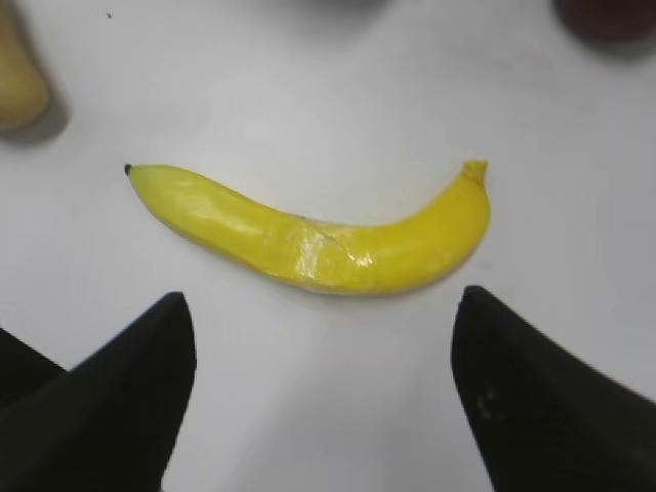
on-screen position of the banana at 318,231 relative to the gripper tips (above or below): above
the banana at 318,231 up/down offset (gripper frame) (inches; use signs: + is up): -1
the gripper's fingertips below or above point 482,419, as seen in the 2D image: above
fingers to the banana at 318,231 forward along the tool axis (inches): 4
